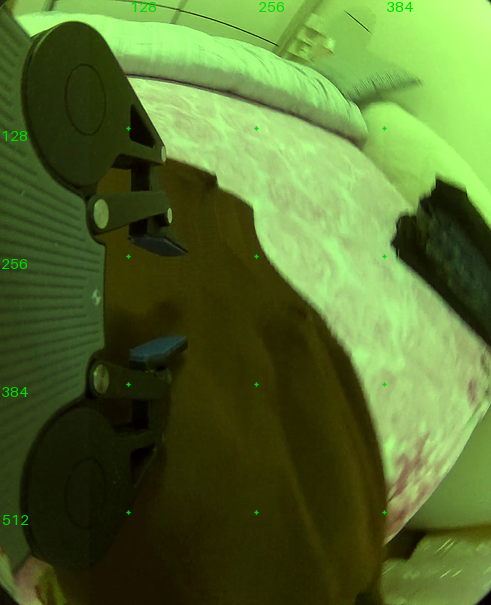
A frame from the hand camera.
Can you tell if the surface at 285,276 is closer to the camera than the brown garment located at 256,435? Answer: No
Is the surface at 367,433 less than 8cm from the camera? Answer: No
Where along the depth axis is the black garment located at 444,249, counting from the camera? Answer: 43cm
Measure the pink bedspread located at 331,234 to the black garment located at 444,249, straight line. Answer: 25cm
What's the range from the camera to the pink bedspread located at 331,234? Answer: 38cm
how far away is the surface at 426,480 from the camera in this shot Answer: 19cm
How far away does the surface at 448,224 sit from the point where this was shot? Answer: 41cm
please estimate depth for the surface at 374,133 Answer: 85cm
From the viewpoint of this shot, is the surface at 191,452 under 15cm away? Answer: Yes
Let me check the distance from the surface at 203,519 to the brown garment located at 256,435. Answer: 5cm
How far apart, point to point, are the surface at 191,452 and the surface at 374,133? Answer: 113cm
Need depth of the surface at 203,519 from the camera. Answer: 9cm
